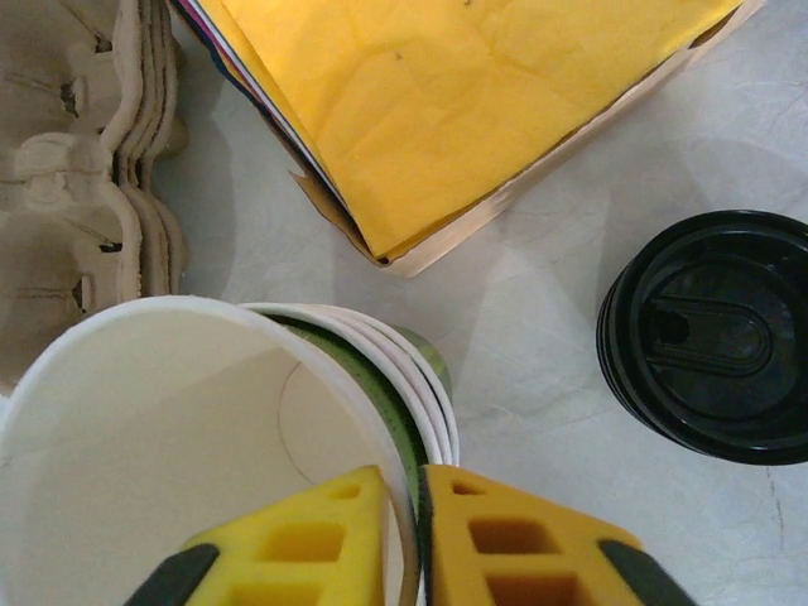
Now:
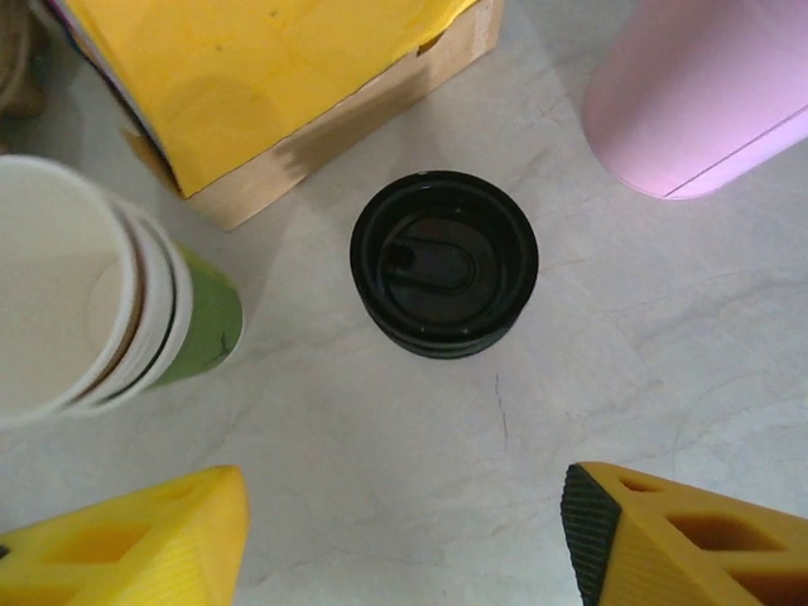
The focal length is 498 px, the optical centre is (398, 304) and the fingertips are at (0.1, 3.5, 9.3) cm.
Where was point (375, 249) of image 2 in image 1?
[640, 324]
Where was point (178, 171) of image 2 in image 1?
[361, 221]
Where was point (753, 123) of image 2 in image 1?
out of view
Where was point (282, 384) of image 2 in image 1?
[486, 458]
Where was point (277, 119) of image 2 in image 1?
[490, 148]
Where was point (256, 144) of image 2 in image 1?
[466, 185]
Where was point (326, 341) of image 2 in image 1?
[539, 409]
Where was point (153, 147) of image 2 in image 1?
[326, 190]
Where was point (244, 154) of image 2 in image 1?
[449, 200]
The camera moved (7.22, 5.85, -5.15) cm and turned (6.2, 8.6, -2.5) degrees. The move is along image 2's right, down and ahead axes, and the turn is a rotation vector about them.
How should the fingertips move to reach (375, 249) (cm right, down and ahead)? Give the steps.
Match in image 1: (640, 324)
Lens distortion: small
Without the rotation = (640, 324) rotated by (-6.2, -8.6, 2.5) degrees = (553, 384)
Shift in x = 553 − 375 = 178 px
Pixels from centre = 553 − 398 = 155 px
Depth = (focal length × move right − pixels from centre × move ahead) / shift = (498 × 7.22 − 155 × (-5.15)) / 178 = (3595.56 − (-798.25)) / 178 = 4393.81 / 178 = 24.7 cm
Right of the camera = (x − centre x) × depth / focal length = (375 − 398) × 24.7 / 498 = -1.1 cm
Down from the camera = (y − centre y) × depth / focal length = (249 − 304) × 24.7 / 498 = -2.7 cm
Offset = (right, down, depth) − fingertips = (-1.1, -2.7, 24.7) − (0.1, 3.5, 9.3) = (-1.2, -6.2, 15.4) cm
Would closing now pinch that exact spot? no
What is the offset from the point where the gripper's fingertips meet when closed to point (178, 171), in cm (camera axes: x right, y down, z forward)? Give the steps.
Match in image 1: (361, 221)
Lens distortion: small
Without the rotation = (361, 221) rotated by (-6.2, -8.6, 2.5) degrees = (288, 271)
Shift in x = 288 − 178 = 110 px
Pixels from centre = 288 − 398 = -110 px
Depth = (focal length × move right − pixels from centre × move ahead) / shift = (498 × 7.22 − (-110) × (-5.15)) / 110 = (3595.56 − 566.5) / 110 = 3029.06 / 110 = 27.5 cm
Right of the camera ≈ -12.2 cm
Down from the camera ≈ -7.5 cm
Offset = (right, down, depth) − fingertips = (-12.2, -7.5, 27.5) − (0.1, 3.5, 9.3) = (-12.3, -11.0, 18.2) cm
Would closing now pinch that exact spot? no
